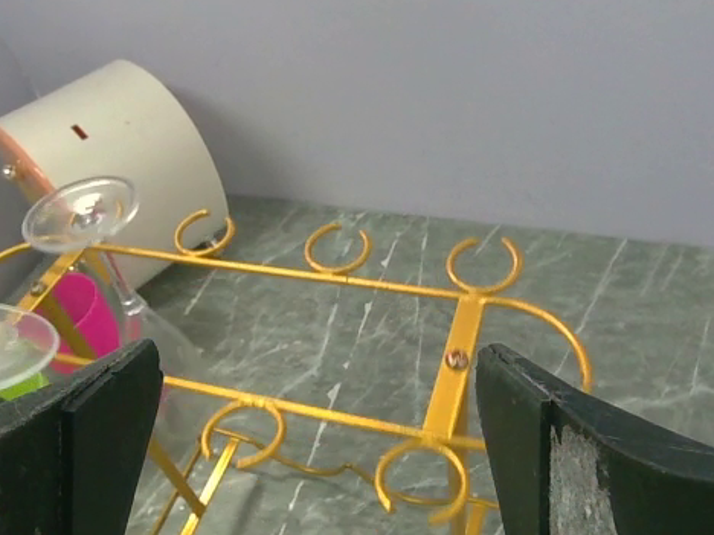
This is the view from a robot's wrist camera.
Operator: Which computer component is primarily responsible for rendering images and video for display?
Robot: The graphics processing unit (GPU)
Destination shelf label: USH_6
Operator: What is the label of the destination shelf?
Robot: The destination shelf label is USH_6.
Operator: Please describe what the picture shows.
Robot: The picture shows a metal rack with open curled loops holding upside-down stemmed glasses on a marbled surface, with a cylindrical object behind it and two dark gripper fingers in the foreground.
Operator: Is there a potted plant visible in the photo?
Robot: No
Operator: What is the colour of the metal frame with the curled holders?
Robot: Gold or yellow
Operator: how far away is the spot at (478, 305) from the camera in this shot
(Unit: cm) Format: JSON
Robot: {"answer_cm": 27.7}
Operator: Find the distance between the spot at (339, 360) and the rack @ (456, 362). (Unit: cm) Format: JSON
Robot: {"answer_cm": 41.9}
